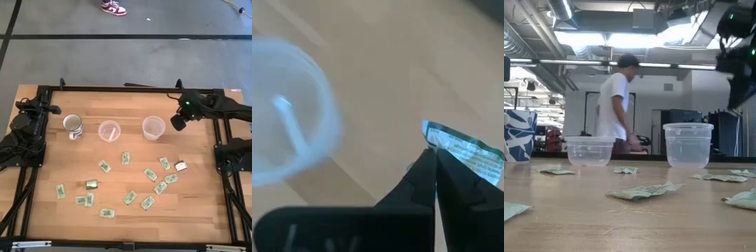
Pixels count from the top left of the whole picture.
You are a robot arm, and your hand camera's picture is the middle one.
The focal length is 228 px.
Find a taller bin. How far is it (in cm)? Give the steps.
Position in the image: (255, 115)
Edges: (263, 38), (263, 185)
Size in pixels = 185 − 38 = 147 px
Actual size ≈ 17.0 cm
Distance from the camera = focal length × actual size / size in pixels = 228 × 17.0 / 147 = 26.4 cm
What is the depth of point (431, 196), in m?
0.064
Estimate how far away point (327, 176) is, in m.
0.236
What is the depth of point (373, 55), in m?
0.265
